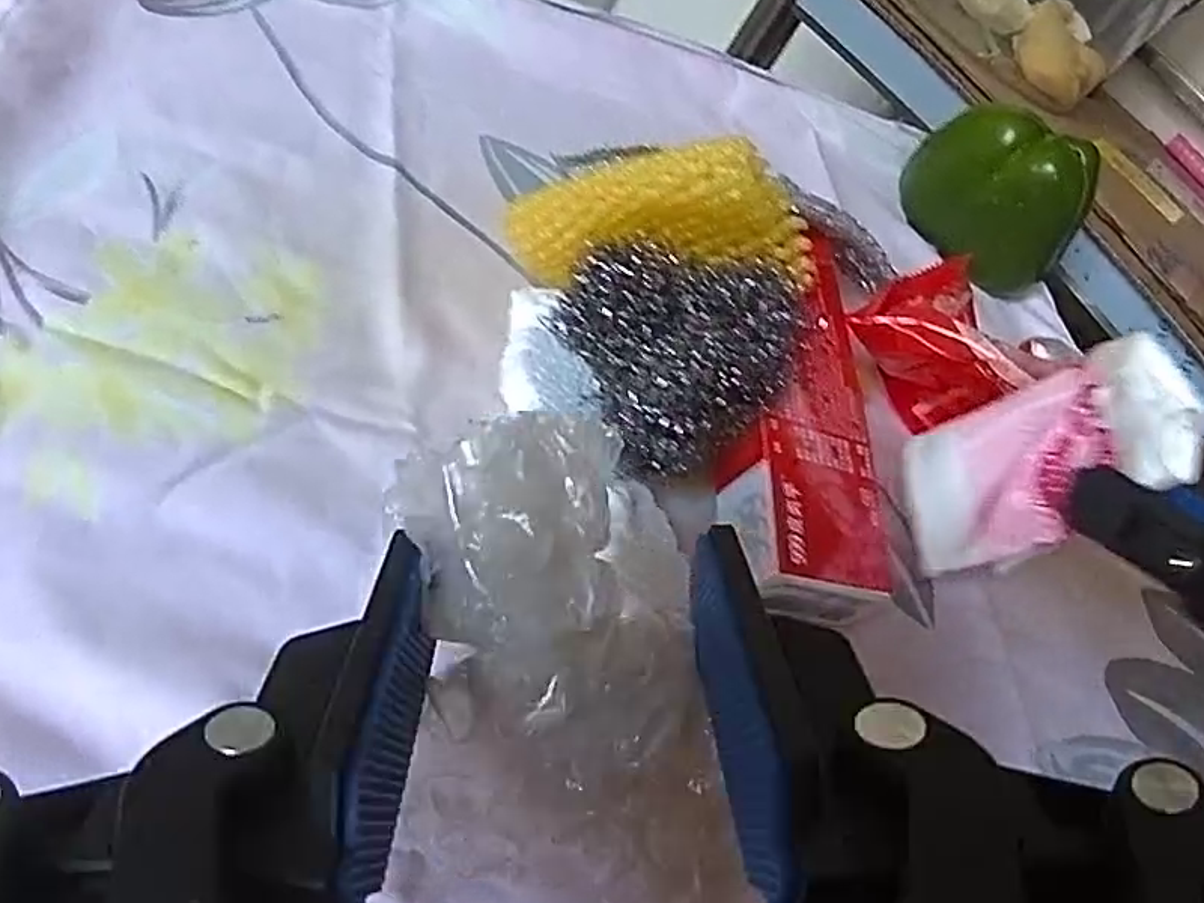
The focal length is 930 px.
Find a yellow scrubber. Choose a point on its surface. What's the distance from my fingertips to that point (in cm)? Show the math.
Where the fingertips would meet: pixel (567, 567), depth ≈ 13.1 cm
Yellow scrubber: pixel (712, 203), depth ≈ 23.4 cm
Ahead = object depth − fingertip depth = 23.4 − 13.1 = 10.3 cm
Right of the fingertips ≈ 3.7 cm
Down from the fingertips ≈ -6.6 cm
Distance = √(ahead² + right² + down²) = √(10.3² + 3.7² + (-6.6)²) = 12.8 cm
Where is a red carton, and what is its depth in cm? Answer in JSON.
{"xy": [796, 482], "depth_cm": 23.9}
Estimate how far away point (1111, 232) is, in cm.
50.5
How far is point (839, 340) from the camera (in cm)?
28.3
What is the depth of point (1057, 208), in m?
0.390
